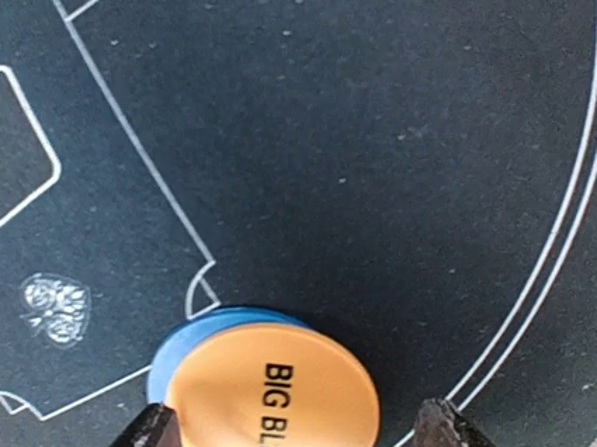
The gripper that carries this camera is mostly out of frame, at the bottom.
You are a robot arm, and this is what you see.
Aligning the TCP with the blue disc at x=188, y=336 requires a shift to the left.
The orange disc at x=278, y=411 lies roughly 0.2 in from the fingertips.
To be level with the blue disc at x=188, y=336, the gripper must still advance 0.6 in.
